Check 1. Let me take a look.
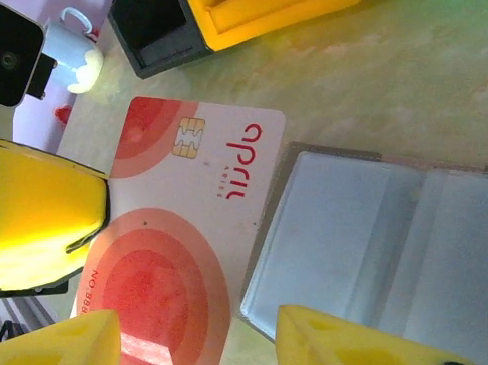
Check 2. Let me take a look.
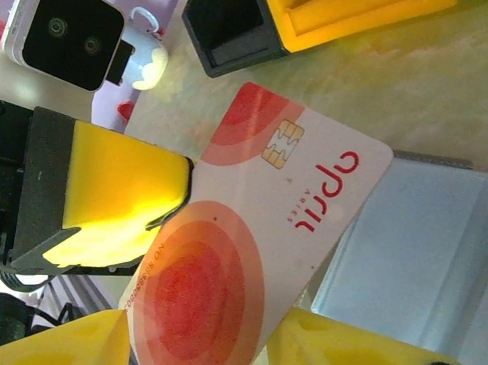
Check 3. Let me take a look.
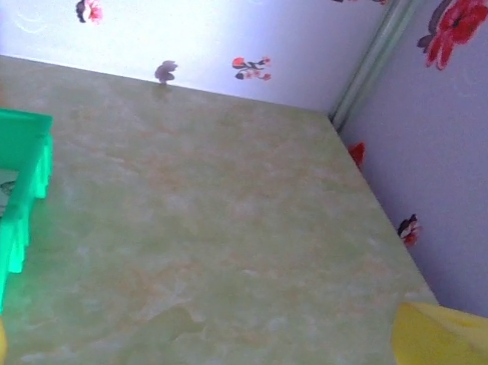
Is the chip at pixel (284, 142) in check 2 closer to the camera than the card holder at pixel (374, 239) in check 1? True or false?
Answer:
True.
